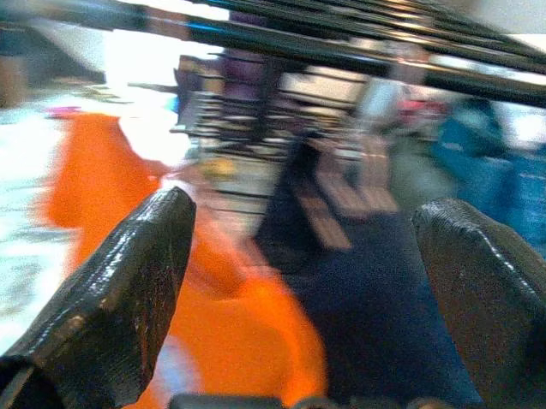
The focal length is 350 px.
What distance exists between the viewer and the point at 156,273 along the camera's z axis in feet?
0.226

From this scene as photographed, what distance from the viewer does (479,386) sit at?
0.072 meters

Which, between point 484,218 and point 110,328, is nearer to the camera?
point 110,328

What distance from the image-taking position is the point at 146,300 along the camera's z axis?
6.5 cm

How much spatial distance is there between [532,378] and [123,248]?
0.078 meters

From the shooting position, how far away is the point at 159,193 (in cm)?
8.7

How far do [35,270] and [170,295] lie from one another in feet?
3.383

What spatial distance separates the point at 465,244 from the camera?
0.076 m

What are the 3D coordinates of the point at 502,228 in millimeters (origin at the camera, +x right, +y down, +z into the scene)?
(50, 5, 75)

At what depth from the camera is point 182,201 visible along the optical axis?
0.288 feet

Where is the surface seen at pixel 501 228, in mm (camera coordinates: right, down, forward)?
(49, 5, 75)

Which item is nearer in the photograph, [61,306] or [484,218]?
[61,306]

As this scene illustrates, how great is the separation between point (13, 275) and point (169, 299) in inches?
41.14

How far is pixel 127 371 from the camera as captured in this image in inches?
2.53

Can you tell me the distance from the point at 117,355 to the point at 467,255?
0.072 metres

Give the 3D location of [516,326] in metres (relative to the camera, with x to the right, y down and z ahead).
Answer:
(0.043, 0.022, 0.062)

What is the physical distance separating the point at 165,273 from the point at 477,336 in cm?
6.7

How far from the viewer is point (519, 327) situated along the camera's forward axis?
0.201 feet

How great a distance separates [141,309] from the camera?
0.064 meters

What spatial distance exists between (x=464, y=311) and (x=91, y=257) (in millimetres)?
79
